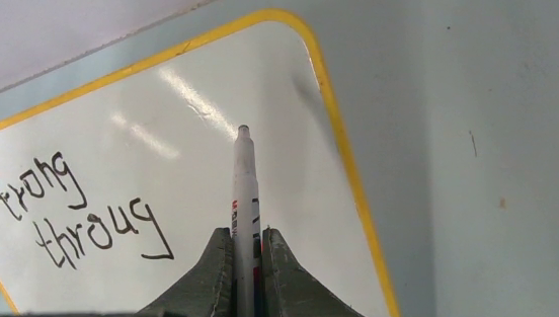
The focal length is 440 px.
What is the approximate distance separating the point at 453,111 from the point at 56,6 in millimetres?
626

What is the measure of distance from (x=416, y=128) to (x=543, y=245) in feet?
0.466

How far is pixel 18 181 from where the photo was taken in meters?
0.319

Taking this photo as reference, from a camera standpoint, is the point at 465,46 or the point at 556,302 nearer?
the point at 556,302

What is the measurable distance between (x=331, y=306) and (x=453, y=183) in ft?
1.044

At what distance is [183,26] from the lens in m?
0.658

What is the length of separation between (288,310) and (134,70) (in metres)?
0.213

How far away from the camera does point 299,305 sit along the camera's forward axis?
8.1 centimetres

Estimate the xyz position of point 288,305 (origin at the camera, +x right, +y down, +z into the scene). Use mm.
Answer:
(2, 28, 81)

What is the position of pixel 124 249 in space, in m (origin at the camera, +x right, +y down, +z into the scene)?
(-0.114, 0.067, 0.308)

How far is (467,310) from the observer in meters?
0.321

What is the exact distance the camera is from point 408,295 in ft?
1.126

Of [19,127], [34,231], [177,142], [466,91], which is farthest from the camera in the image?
[466,91]

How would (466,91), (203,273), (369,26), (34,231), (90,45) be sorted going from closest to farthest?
(203,273) → (34,231) → (466,91) → (369,26) → (90,45)

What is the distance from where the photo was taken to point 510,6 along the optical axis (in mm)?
423

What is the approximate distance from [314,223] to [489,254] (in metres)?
0.164

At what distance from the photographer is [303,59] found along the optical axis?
0.221 m

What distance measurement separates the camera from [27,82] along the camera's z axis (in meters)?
0.815

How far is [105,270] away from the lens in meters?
0.322

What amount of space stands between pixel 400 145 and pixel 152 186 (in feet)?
0.767

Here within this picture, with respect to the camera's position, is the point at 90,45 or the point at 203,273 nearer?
the point at 203,273

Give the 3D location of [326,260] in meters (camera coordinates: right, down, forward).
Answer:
(0.028, 0.061, 0.256)

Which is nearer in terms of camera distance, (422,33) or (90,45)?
(422,33)
